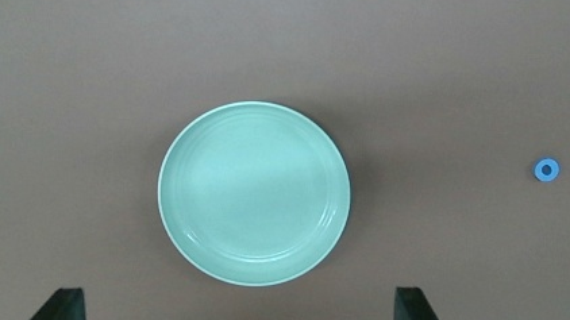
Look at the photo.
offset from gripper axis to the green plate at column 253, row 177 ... left 1.3 centimetres, down 5.2 centimetres
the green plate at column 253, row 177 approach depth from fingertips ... 38.8 centimetres
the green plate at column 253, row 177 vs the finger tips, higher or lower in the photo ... higher
